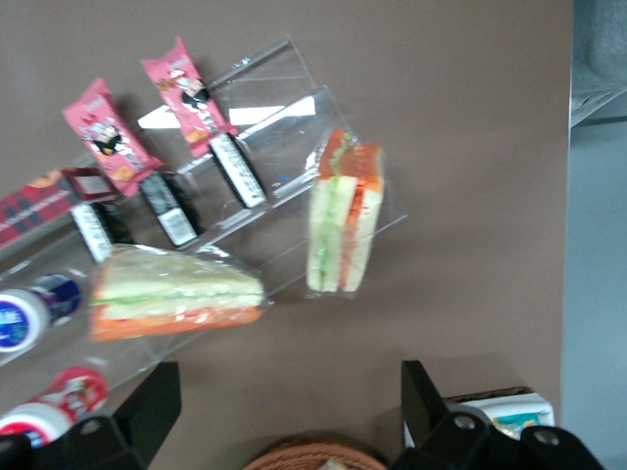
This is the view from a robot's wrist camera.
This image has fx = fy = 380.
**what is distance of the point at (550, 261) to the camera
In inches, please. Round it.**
21in

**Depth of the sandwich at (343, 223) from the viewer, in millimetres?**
278mm

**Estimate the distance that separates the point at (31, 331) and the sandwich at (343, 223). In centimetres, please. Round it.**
30cm

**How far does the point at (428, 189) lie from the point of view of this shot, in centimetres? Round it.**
52cm

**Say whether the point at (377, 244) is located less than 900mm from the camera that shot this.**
yes

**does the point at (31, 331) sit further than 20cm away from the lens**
yes

